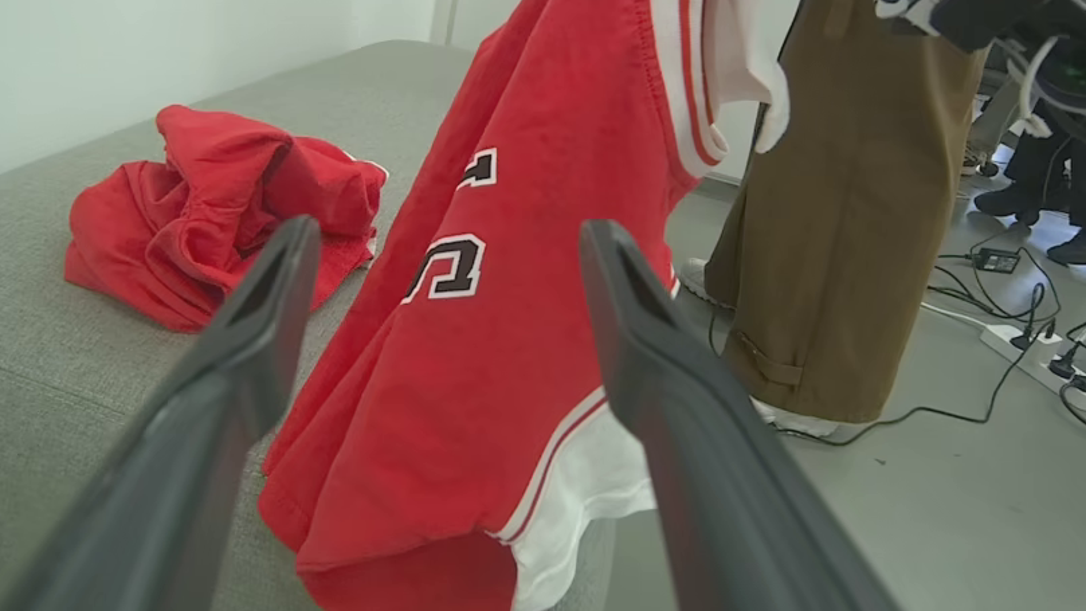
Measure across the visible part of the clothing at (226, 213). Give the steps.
Physical size ≈ 12.6 cm
Edges: (192, 330), (254, 122)
Apparent size = √((254 − 192)² + (330 − 122)²) = 217 px
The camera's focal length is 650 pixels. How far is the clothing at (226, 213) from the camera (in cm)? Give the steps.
Distance from the camera = focal length × physical size ÷ apparent size = 650 × 12.6 ÷ 217 = 37.7 cm
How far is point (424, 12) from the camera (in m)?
1.617
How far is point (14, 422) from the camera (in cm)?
35.1
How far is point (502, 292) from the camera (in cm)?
21.3
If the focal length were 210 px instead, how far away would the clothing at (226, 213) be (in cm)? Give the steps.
Distance from the camera = focal length × physical size ÷ apparent size = 210 × 12.6 ÷ 217 = 12.2 cm
